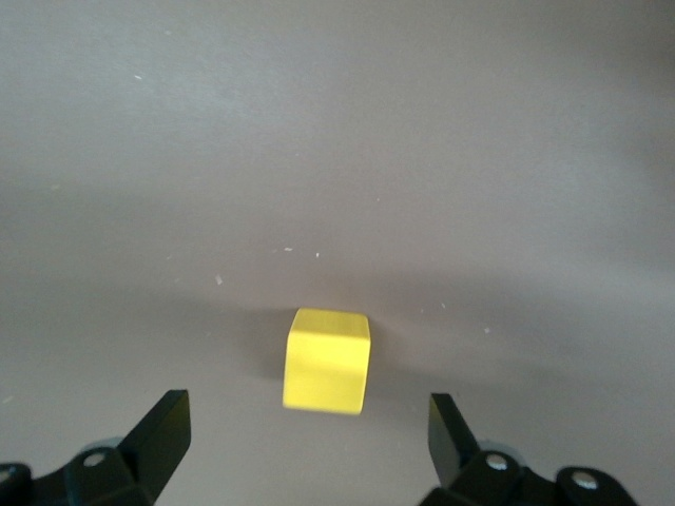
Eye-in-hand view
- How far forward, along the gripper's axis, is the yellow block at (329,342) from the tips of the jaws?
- 3.2 in
